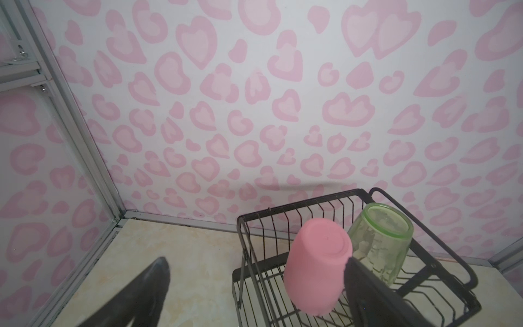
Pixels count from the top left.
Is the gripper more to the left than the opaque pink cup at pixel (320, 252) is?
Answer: Yes
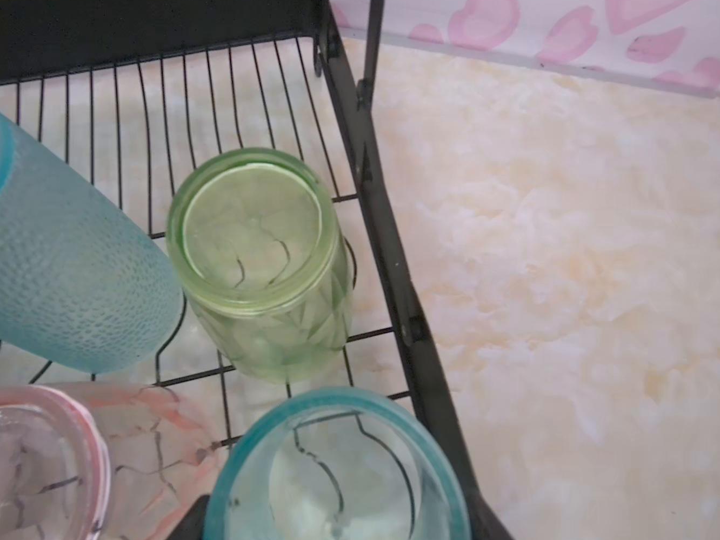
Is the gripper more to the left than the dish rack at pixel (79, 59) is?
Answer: No
